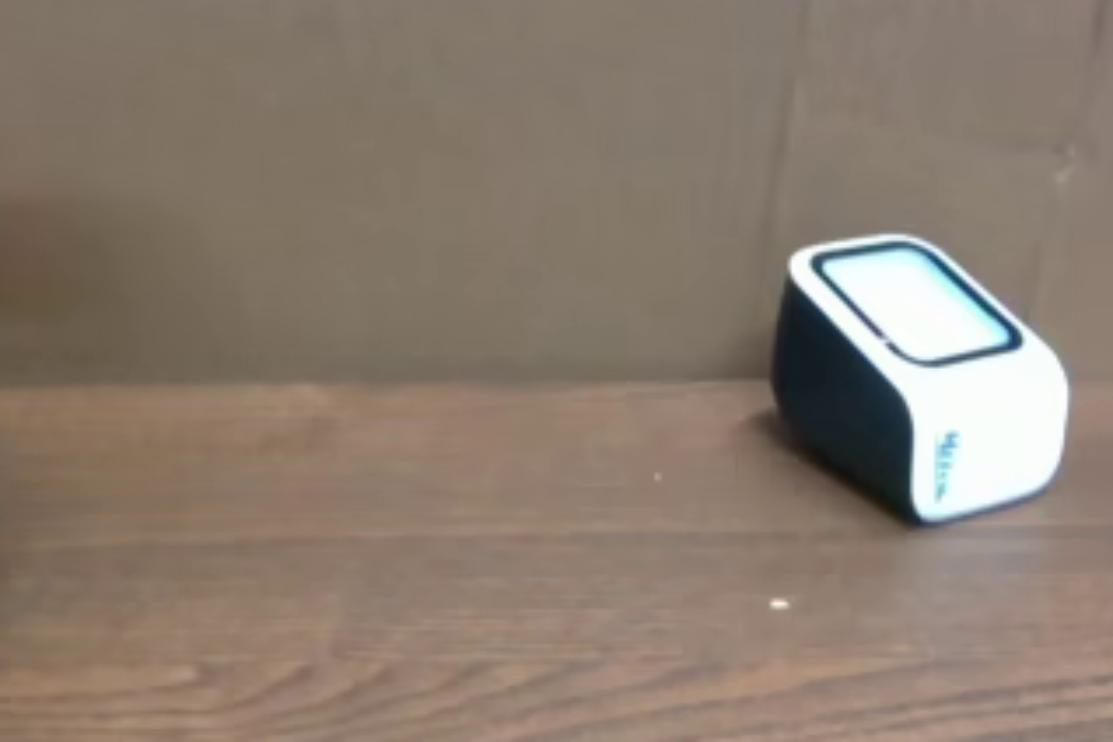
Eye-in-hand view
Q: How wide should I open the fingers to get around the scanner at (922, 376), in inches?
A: approx. 5.8 in
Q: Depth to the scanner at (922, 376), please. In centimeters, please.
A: approx. 46.9 cm
